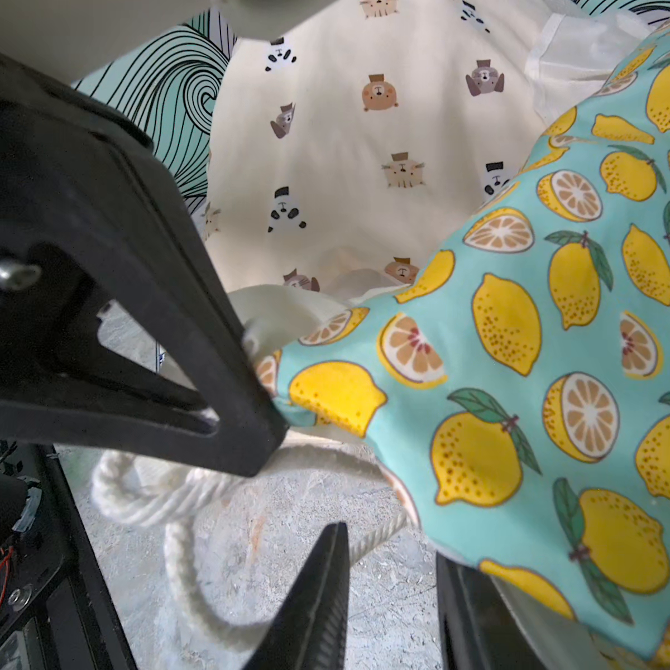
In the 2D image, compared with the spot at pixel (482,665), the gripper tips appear higher.
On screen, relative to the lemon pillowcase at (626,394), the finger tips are lower.
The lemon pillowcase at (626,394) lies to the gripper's right.
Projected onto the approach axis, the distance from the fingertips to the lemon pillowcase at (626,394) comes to 1.9 centimeters.
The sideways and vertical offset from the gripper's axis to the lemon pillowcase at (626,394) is 6.4 centimeters right and 3.1 centimeters up.
